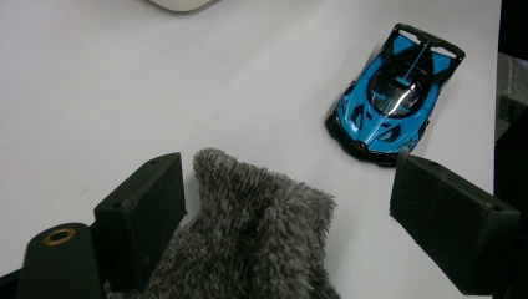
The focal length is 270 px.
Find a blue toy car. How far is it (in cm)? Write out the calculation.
Pixel: (376, 122)
Endpoints: (361, 74), (429, 116)
Apparent span = √((429 - 361)² + (116 - 74)²) = 80 px
Actual span ≈ 6.3 cm
Distance from the camera = focal length · actual span / apparent span = 270 · 6.3 / 80 = 21.3 cm
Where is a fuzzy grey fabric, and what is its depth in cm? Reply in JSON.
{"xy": [244, 253], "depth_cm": 10.9}
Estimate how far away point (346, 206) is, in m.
0.189
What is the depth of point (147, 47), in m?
0.257
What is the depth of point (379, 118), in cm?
20.6
